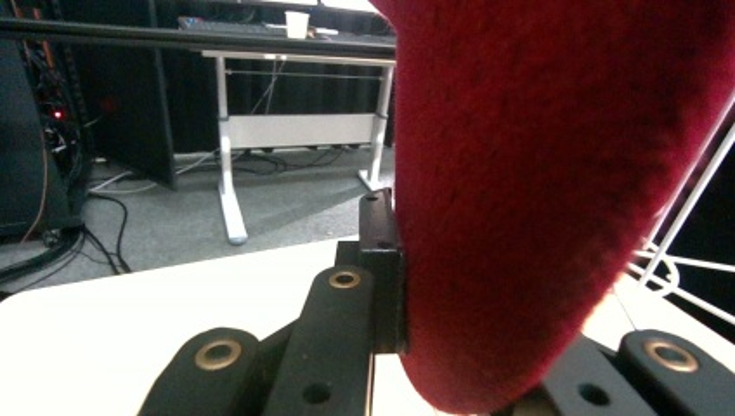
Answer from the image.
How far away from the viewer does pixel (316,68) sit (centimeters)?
About 179.2 cm.

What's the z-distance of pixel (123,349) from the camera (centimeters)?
Approximately 36.5 cm.

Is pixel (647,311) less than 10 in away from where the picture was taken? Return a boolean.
false

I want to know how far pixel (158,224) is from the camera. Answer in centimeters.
It's about 149.2 cm away.

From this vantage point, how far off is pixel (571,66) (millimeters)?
Roughly 42 mm from the viewpoint.

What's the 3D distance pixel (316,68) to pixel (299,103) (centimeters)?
About 18.5 cm.

